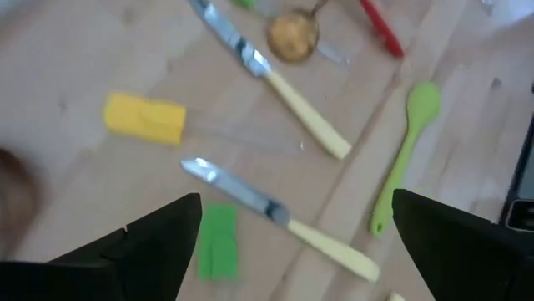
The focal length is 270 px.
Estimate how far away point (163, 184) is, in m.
0.214
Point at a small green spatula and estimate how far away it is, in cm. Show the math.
Location: (219, 250)
Edge pixels: (214, 202), (217, 279)
Size in pixels = sqrt((217 - 214)**2 + (279 - 202)**2) = 77 px
Real size ~ 6.1 cm
Distance from the camera = focal length * real size / size in pixels = 270 * 6.1 / 77 = 21.4 cm
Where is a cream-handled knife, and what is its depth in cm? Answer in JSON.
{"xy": [275, 218], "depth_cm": 23.8}
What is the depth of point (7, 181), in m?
0.171
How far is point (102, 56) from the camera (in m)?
0.211
